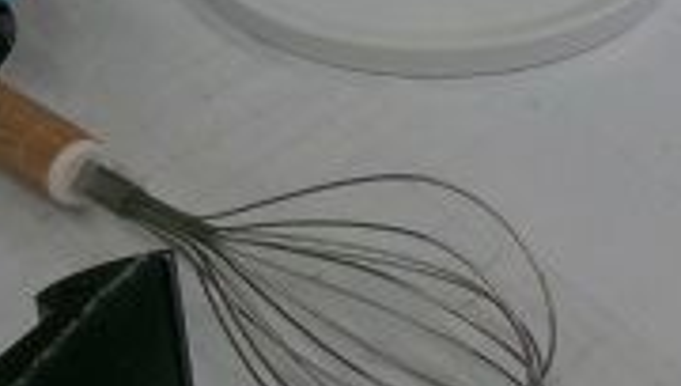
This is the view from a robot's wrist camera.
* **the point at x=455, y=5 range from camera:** 299 millimeters
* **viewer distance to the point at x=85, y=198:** 259 millimeters
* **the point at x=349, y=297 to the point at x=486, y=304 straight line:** 38 millimeters
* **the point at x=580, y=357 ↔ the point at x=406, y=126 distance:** 101 millimeters
